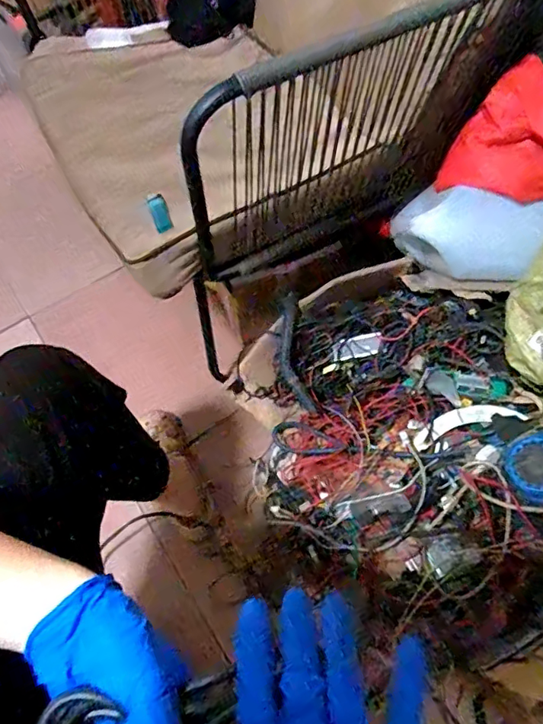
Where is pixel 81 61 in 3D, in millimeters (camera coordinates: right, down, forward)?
(-365, -579, 977)

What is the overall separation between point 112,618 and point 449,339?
714mm

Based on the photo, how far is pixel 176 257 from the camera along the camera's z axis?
2.435 feet

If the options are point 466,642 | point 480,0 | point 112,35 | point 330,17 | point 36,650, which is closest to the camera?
point 36,650

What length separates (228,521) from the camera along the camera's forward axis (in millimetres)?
912

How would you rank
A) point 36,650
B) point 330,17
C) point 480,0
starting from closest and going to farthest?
1. point 36,650
2. point 480,0
3. point 330,17

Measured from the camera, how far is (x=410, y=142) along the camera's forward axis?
0.804 metres

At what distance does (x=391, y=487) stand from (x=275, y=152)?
22.27 inches

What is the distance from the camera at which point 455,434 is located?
35.87 inches

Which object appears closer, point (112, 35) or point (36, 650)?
point (36, 650)

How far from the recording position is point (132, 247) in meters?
0.733

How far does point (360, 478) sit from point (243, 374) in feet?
0.867

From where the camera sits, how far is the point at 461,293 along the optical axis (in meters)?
0.866

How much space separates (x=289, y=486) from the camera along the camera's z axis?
91.8 cm

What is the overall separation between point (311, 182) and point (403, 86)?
6.97 inches

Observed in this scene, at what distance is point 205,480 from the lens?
928 millimetres

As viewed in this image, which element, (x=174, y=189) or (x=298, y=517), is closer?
(x=174, y=189)

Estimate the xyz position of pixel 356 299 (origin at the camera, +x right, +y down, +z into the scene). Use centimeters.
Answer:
(14.4, -10.7, 88.7)

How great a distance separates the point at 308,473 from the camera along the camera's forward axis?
91.9 cm

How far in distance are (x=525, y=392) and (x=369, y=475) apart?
0.293 m

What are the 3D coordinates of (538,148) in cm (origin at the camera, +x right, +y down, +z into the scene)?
(38.9, -31.2, 74.8)

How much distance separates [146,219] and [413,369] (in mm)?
497

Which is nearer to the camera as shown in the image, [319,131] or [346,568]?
[319,131]
